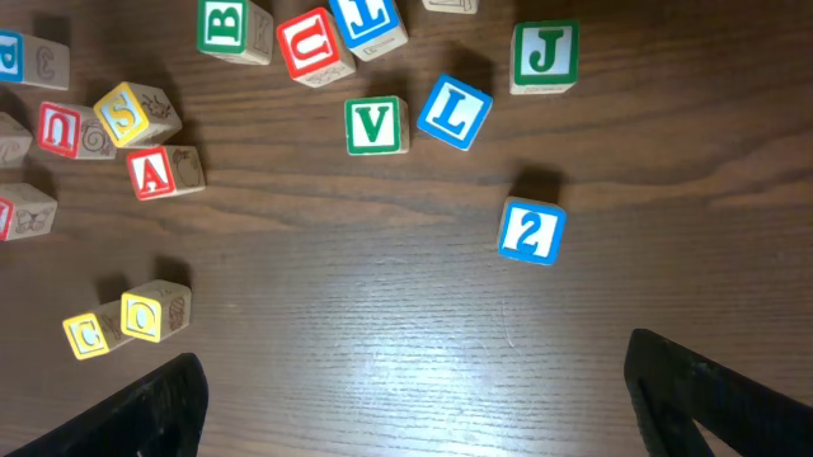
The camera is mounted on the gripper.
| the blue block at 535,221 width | 3 centimetres |
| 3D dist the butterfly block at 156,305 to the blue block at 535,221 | 24 centimetres |
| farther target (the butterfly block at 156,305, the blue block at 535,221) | the butterfly block |
